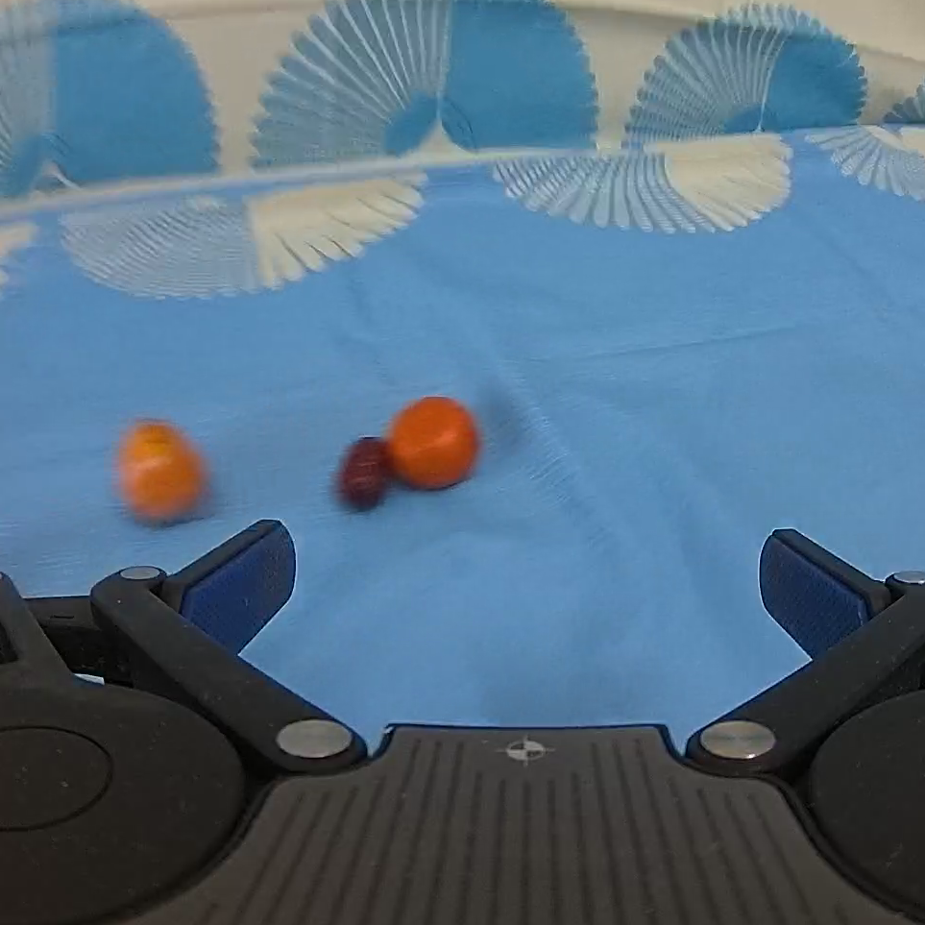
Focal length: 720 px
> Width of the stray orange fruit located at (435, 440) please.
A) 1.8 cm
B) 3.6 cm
B
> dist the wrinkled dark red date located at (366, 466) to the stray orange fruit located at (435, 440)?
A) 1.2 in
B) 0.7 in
A
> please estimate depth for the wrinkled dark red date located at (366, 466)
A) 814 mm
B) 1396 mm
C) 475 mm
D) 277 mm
D
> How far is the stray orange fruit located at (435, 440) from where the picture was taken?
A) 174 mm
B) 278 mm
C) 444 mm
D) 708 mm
B
